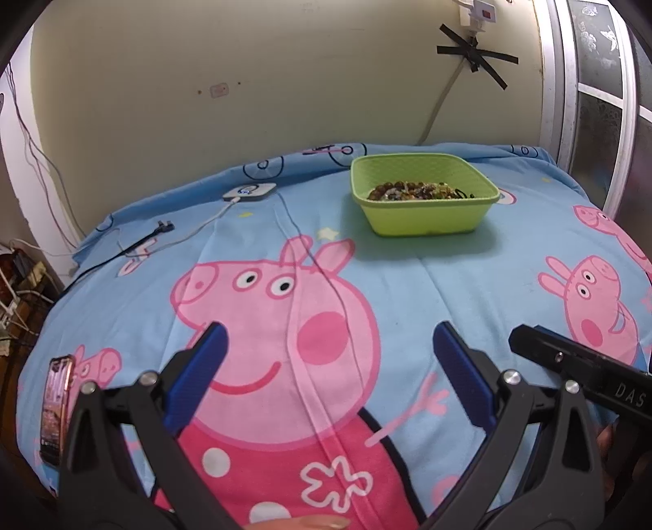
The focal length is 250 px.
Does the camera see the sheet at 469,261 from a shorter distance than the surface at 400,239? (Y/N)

Y.

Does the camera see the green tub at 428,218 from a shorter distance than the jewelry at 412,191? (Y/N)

Y.

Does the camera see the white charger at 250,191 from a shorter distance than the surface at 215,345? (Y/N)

N.

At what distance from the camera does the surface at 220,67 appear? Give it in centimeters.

31.5 cm.

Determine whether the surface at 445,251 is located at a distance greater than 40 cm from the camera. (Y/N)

N.

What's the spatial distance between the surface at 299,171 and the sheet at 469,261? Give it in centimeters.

32.4 cm.

